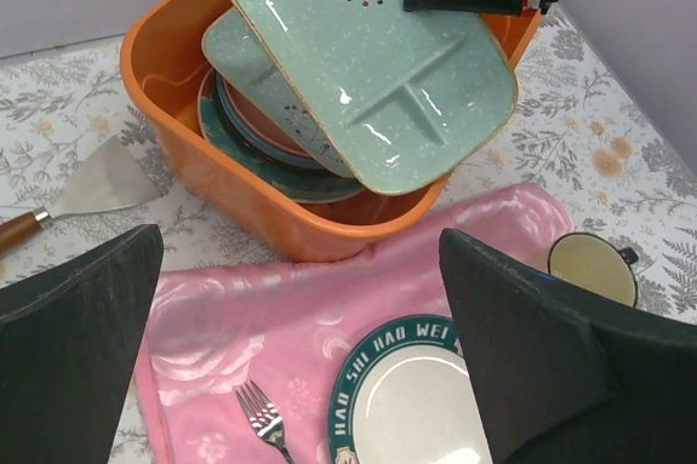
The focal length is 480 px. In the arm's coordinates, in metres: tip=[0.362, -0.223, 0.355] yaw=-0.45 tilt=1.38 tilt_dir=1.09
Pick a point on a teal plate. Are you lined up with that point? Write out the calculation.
Teal plate: at (306, 185)
Where the gripper would land if it went straight down: (236, 371)
Error right in the image: about 0.053 m
Error up in the image: about 0.166 m
Image right, in the arm's axes = (cos(yaw), sin(yaw)) = (cos(-0.45), sin(-0.45)) = (0.900, -0.435)
Image up, in the arm's axes = (-sin(yaw), cos(yaw)) = (0.435, 0.900)
Move = error right * image right + error up * image up = 0.053 * (0.900, -0.435) + 0.166 * (0.435, 0.900) = (0.120, 0.126) m
New position = tip + move = (0.362, -0.223) + (0.120, 0.126) = (0.482, -0.097) m
Length of the move = sqrt(0.120^2 + 0.126^2) = 0.174 m
Lined up (within 0.02 m)? 0.174 >= 0.02, so no
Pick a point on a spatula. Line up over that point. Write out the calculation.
Spatula: at (109, 182)
Where the gripper would land if it went straight down: (236, 371)
Error right in the image: about -0.144 m
Error up in the image: about 0.179 m
Image right, in the arm's axes = (cos(yaw), sin(yaw)) = (cos(-0.45), sin(-0.45)) = (0.900, -0.435)
Image up, in the arm's axes = (-sin(yaw), cos(yaw)) = (0.435, 0.900)
Move = error right * image right + error up * image up = -0.144 * (0.900, -0.435) + 0.179 * (0.435, 0.900) = (-0.052, 0.224) m
New position = tip + move = (0.362, -0.223) + (-0.052, 0.224) = (0.310, 0.001) m
Length of the move = sqrt((-0.052)^2 + 0.224^2) = 0.230 m
Lined up before the move (within 0.02 m)? 0.230 >= 0.02, so no
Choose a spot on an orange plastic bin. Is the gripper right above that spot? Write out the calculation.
Orange plastic bin: at (163, 61)
Where the gripper would land if it went straight down: (236, 371)
Error right in the image: about -0.092 m
Error up in the image: about 0.250 m
Image right, in the arm's axes = (cos(yaw), sin(yaw)) = (cos(-0.45), sin(-0.45)) = (0.900, -0.435)
Image up, in the arm's axes = (-sin(yaw), cos(yaw)) = (0.435, 0.900)
Move = error right * image right + error up * image up = -0.092 * (0.900, -0.435) + 0.250 * (0.435, 0.900) = (0.026, 0.265) m
New position = tip + move = (0.362, -0.223) + (0.026, 0.265) = (0.388, 0.042) m
Length of the move = sqrt(0.026^2 + 0.265^2) = 0.266 m
Lined up (within 0.02 m)? 0.266 >= 0.02, so no
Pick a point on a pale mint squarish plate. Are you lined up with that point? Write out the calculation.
Pale mint squarish plate: at (407, 91)
Where the gripper would land if it went straight down: (236, 371)
Error right in the image: about 0.099 m
Error up in the image: about 0.167 m
Image right, in the arm's axes = (cos(yaw), sin(yaw)) = (cos(-0.45), sin(-0.45)) = (0.900, -0.435)
Image up, in the arm's axes = (-sin(yaw), cos(yaw)) = (0.435, 0.900)
Move = error right * image right + error up * image up = 0.099 * (0.900, -0.435) + 0.167 * (0.435, 0.900) = (0.162, 0.107) m
New position = tip + move = (0.362, -0.223) + (0.162, 0.107) = (0.524, -0.116) m
Length of the move = sqrt(0.162^2 + 0.107^2) = 0.194 m
Lined up (within 0.02 m)? 0.194 >= 0.02, so no
